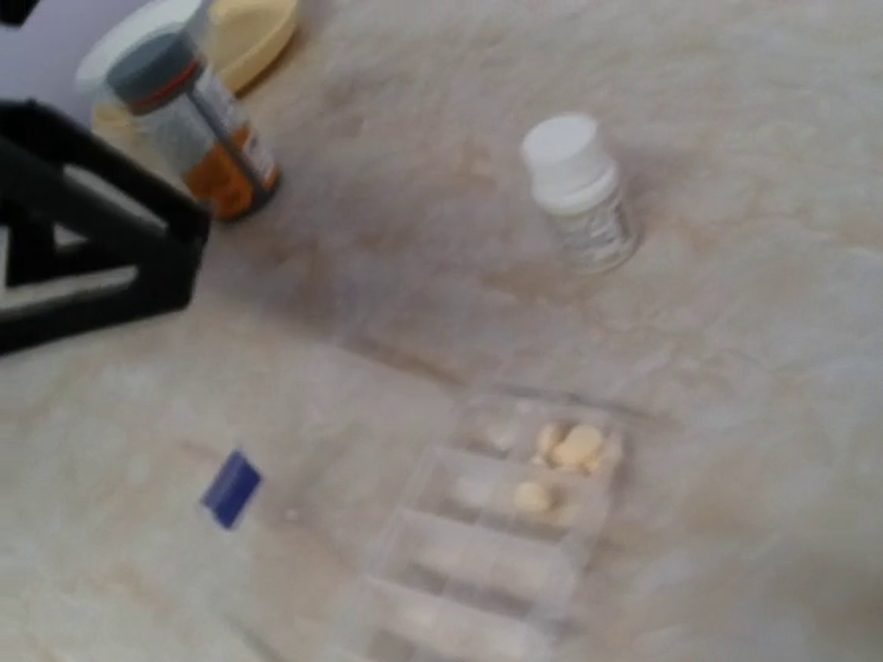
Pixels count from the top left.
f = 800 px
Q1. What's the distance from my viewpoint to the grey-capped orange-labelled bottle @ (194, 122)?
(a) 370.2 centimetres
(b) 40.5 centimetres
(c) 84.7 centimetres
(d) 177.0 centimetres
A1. (b)

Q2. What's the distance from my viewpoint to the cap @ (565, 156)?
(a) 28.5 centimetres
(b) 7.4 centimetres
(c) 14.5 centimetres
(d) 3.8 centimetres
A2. (a)

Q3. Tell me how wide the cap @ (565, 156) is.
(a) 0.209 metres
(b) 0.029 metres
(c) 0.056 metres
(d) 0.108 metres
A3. (b)

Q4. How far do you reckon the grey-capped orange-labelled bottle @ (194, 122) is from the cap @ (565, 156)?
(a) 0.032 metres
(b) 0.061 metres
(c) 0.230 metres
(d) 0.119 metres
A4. (c)

